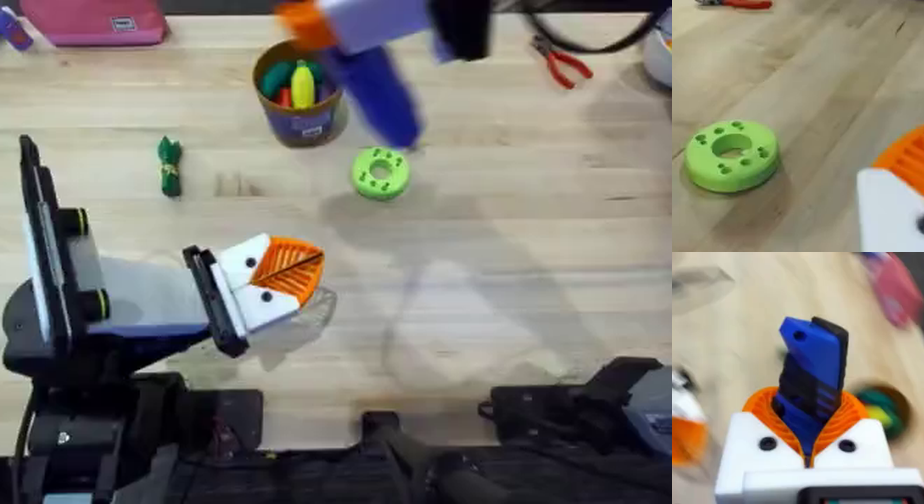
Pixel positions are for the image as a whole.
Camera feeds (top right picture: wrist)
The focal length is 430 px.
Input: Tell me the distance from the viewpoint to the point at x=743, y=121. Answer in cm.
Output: Its depth is about 45.0 centimeters.
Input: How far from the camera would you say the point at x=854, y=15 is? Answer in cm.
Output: Looks like 71.6 centimeters.
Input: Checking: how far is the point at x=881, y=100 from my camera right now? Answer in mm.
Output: Its depth is about 513 millimeters.
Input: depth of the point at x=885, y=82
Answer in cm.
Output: The point at x=885, y=82 sits about 54.6 centimeters away.
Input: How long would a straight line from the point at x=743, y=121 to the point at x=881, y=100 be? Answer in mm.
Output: They're about 171 millimeters apart.
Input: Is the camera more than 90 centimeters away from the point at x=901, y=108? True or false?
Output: false
